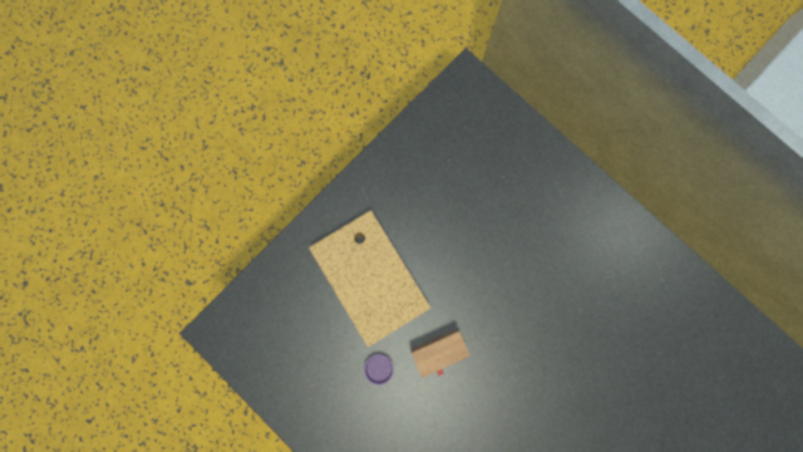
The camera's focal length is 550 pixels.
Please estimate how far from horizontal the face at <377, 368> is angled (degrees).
0
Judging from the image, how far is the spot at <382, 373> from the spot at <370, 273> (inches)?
6.6
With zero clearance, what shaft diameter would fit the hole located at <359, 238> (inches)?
0.7
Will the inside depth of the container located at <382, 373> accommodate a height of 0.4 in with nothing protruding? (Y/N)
Y
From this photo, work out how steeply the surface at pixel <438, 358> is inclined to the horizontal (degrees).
0
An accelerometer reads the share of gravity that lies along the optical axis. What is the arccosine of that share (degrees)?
8
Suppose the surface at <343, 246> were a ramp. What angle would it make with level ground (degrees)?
0
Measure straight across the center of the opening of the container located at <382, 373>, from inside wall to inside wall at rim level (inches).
1.7
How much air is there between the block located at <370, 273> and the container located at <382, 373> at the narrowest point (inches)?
0.7
